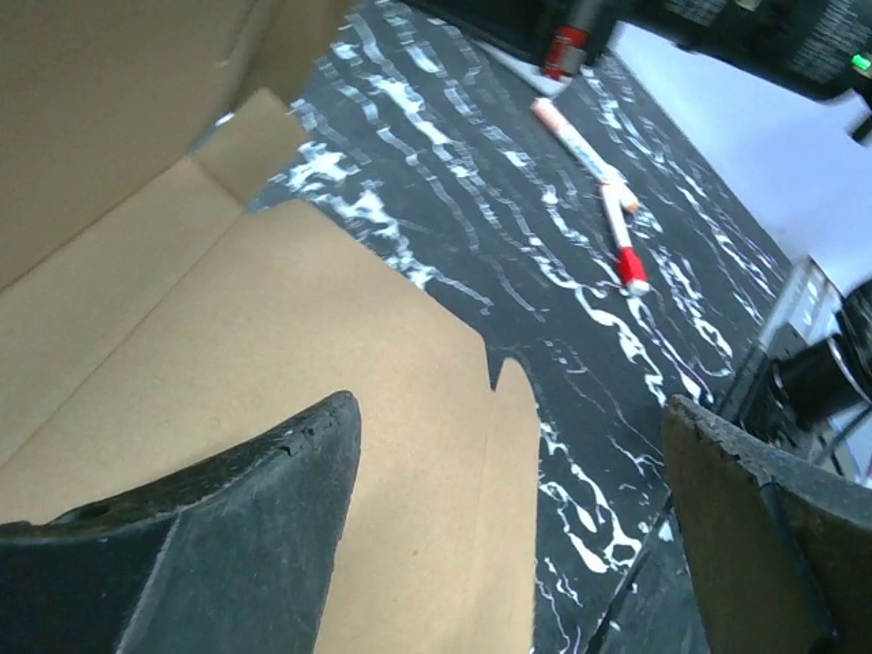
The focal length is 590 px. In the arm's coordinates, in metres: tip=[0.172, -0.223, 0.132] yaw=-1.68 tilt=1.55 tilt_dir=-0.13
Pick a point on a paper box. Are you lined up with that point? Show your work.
Paper box: pixel (222, 342)
Going straight down, the gripper lands at: (330, 538)
Offset right in the picture ≈ -0.061 m
Offset up in the picture ≈ 0.066 m
Picture right, in the arm's axes = (cos(yaw), sin(yaw)) = (cos(-1.68), sin(-1.68)) = (-0.109, -0.994)
Picture up, in the arm's axes = (-sin(yaw), cos(yaw)) = (0.994, -0.109)
Move = offset right * picture right + offset up * picture up = -0.061 * (-0.109, -0.994) + 0.066 * (0.994, -0.109) = (0.072, 0.053) m
Target = tip + move = (0.172, -0.223) + (0.072, 0.053) = (0.244, -0.170) m
Distance to move = sqrt(0.072^2 + 0.053^2) = 0.089 m
Lined up (within 0.02 m)? 0.089 >= 0.02, so no
